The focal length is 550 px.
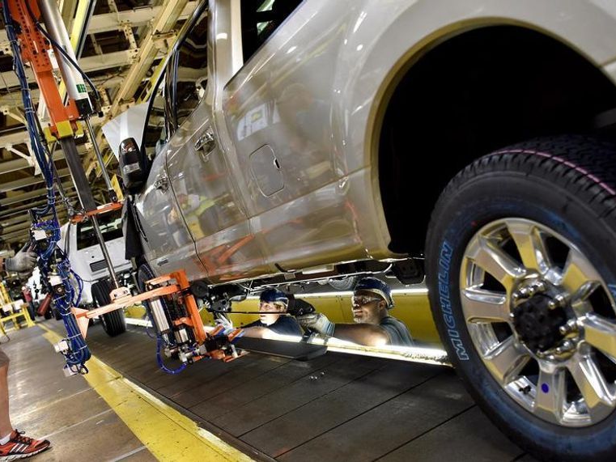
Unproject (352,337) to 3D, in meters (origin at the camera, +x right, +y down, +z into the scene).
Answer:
(0.21, 0.51, 2.63)

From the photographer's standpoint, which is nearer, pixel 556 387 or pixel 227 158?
pixel 556 387

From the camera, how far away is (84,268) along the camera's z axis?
8.70 m

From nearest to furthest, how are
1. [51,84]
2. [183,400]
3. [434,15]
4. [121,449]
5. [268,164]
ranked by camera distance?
[434,15]
[268,164]
[121,449]
[183,400]
[51,84]

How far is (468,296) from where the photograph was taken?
5.02 feet

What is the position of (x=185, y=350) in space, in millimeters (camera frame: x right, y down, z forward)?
(-778, 762, 3468)

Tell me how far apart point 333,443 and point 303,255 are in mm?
757

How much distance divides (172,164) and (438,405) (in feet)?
6.69

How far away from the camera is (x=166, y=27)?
266 inches

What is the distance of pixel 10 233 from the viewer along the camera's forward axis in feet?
88.0

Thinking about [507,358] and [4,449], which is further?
[4,449]

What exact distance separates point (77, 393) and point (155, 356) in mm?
941

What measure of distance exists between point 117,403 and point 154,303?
2.73ft

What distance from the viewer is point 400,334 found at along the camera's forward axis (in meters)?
2.57

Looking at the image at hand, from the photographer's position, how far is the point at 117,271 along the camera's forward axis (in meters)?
8.43

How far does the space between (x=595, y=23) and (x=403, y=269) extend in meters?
1.18

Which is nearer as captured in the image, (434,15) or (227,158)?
(434,15)

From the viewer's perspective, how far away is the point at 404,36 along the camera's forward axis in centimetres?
145

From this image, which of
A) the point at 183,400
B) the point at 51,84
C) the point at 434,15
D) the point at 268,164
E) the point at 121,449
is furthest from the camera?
the point at 51,84

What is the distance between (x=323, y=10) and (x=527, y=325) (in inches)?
44.0

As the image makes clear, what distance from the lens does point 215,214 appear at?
2878 mm

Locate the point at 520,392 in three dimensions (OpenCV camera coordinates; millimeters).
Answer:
(571, 435, 1489)

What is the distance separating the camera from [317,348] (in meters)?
2.74
